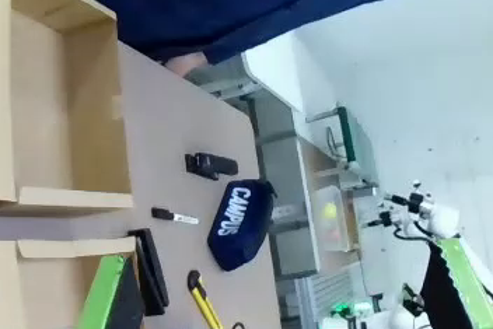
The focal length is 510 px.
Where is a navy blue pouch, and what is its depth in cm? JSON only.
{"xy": [237, 234], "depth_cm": 93.7}
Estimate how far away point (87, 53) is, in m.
0.62
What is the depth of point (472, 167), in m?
3.33
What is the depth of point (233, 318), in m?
0.91
